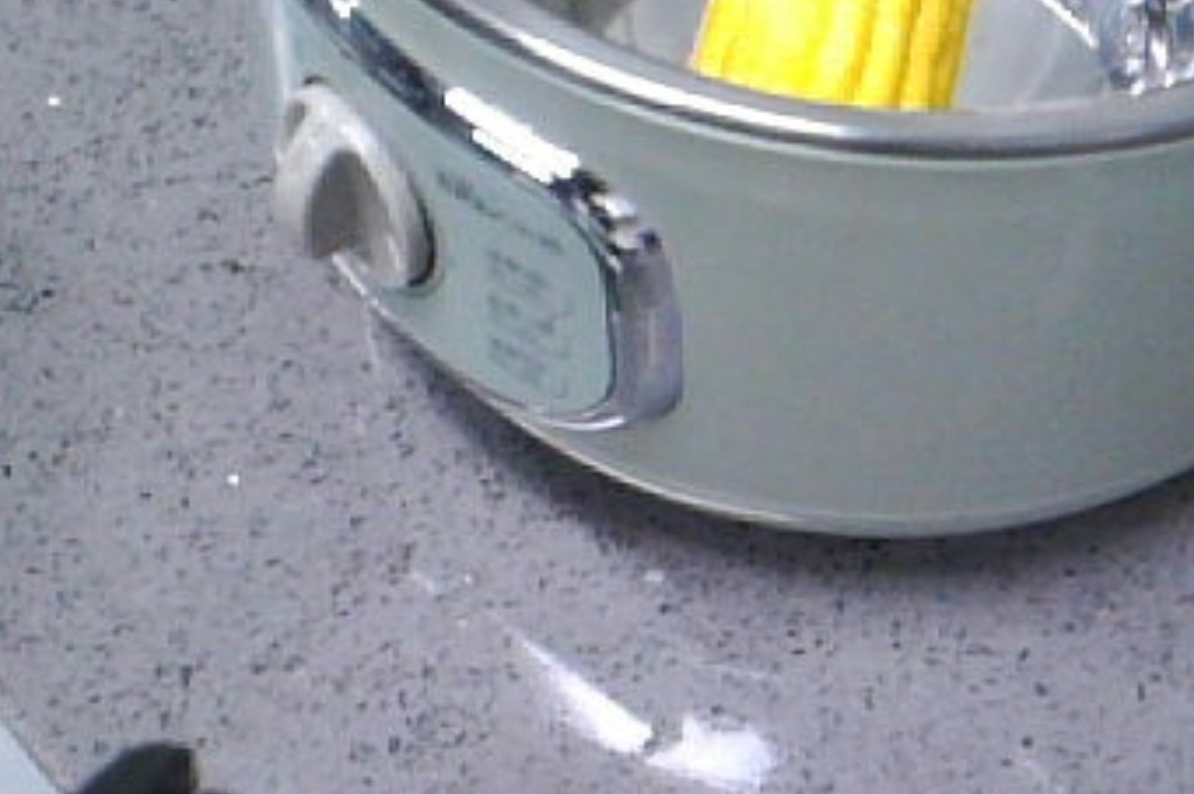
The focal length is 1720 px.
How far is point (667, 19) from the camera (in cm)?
40.5
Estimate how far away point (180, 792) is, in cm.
10.4
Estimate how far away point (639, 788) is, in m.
0.33
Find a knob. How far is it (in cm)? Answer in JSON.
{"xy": [348, 197], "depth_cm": 30.1}
